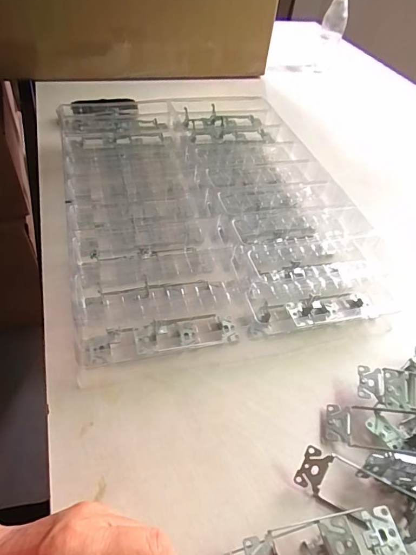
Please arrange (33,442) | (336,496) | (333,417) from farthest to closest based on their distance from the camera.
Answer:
(33,442) > (333,417) > (336,496)

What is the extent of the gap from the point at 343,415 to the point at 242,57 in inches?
31.87

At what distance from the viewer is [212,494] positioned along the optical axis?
11.39 inches

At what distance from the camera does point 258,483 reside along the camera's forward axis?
296 millimetres

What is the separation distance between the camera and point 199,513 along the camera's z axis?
279 millimetres

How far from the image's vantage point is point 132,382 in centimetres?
34.5

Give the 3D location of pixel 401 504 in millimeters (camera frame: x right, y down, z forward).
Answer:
(153, 180, 294)

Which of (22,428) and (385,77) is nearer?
(385,77)

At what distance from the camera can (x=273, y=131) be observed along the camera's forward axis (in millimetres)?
593

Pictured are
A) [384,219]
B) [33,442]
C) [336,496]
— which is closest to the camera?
[336,496]

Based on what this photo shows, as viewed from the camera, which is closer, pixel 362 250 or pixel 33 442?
pixel 362 250

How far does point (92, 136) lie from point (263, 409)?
17.45 inches

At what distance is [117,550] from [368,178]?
61.7cm

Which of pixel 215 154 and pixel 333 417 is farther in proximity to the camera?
pixel 215 154

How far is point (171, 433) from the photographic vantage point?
319 millimetres

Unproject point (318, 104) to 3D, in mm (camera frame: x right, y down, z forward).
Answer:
(266, -418, 913)

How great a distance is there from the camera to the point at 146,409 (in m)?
0.331

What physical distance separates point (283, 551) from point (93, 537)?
14.4 cm

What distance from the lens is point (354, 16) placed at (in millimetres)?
885

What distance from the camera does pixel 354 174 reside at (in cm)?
61.9

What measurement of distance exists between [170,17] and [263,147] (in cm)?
28.1

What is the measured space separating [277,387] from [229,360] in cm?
5.3

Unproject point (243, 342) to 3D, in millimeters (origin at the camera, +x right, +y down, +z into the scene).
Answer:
(37, 67, 383)
